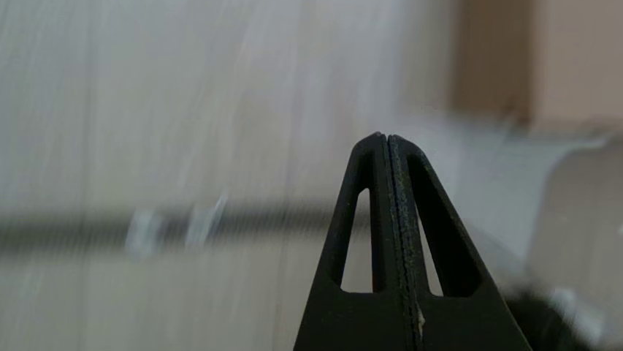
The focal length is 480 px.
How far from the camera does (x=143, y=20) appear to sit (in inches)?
18.27

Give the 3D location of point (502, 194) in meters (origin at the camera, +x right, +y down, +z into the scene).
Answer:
(0.234, 0.022, 0.562)

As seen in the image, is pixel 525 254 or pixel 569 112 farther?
pixel 525 254

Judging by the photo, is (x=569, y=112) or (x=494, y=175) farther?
(x=494, y=175)

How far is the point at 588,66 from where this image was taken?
399 millimetres

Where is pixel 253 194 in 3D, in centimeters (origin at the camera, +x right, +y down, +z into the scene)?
(-6.1, 2.0, 51.4)

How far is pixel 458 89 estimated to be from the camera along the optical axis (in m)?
0.526

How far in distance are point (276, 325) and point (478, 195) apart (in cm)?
28.2

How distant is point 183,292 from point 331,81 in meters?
0.276

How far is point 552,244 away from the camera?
588 mm

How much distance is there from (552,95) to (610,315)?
404 millimetres

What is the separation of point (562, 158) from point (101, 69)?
0.527 meters

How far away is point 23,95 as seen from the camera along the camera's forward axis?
460 millimetres

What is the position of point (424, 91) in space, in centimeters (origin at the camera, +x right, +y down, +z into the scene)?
(12.7, -9.4, 52.2)

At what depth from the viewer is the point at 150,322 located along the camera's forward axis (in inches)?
20.60

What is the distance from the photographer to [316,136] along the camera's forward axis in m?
0.513

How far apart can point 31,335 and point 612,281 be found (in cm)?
70.4

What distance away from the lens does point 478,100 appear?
0.486 m

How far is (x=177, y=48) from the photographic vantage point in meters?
0.473

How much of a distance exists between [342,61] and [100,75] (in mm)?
238
